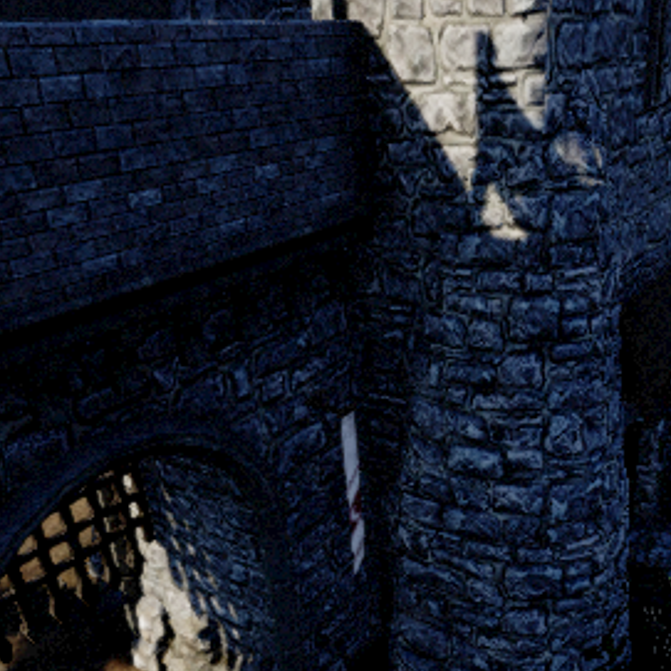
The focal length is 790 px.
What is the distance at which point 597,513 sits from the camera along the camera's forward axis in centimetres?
1156

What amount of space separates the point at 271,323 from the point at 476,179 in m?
3.49

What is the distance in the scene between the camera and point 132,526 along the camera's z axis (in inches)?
546

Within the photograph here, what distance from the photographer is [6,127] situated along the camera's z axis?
25.4 feet

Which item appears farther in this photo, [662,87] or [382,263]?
[662,87]

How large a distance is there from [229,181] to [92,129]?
6.08 feet

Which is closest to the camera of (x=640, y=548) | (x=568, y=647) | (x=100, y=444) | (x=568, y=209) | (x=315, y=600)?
(x=100, y=444)

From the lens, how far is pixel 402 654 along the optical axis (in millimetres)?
13712

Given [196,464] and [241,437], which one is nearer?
[241,437]

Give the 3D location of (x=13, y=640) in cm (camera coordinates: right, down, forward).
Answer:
(-660, 644, 1705)

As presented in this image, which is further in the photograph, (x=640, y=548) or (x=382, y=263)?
(x=640, y=548)

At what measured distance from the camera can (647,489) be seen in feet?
57.8

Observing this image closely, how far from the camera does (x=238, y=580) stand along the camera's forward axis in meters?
13.2

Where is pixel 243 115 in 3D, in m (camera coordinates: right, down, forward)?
(-1.00, -2.54, 9.91)

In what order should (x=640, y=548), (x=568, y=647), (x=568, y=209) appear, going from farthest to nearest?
(x=640, y=548), (x=568, y=647), (x=568, y=209)

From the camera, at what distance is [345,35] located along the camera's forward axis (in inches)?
438

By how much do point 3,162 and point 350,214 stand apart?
5.06 meters

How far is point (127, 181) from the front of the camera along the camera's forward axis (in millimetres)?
8787

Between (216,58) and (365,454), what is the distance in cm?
703

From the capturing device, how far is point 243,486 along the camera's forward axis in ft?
37.6

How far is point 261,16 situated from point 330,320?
19.4ft

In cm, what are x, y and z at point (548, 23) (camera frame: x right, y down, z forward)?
(267, -378, 987)

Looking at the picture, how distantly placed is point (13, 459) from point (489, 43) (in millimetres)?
7462
